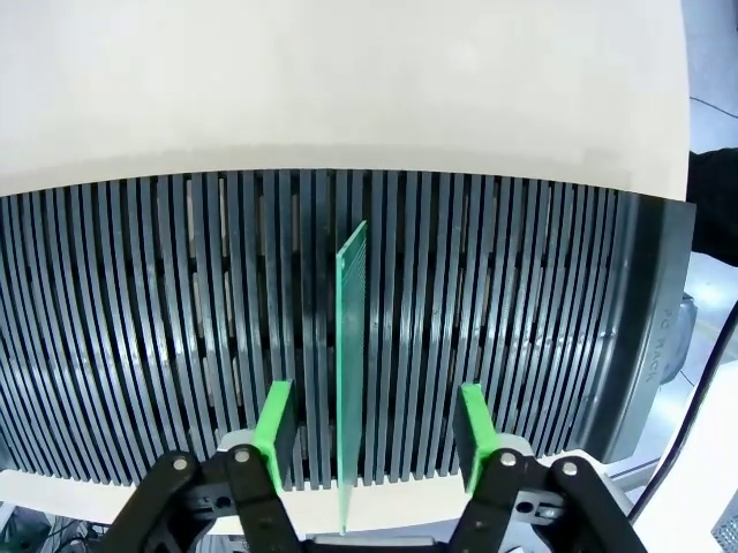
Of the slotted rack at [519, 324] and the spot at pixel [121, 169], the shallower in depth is the spot at pixel [121, 169].
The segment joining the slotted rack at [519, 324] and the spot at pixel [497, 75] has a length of 13.4 centimetres.
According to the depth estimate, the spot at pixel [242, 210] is 17.6 centimetres from the camera.
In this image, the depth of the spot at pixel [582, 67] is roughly 19.8 centimetres.
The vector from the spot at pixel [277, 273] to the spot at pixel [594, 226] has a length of 17.0 centimetres.
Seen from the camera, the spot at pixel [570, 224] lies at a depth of 20.1 centimetres.
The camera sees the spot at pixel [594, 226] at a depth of 20.4 centimetres.
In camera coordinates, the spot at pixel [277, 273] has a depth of 18.6 centimetres.
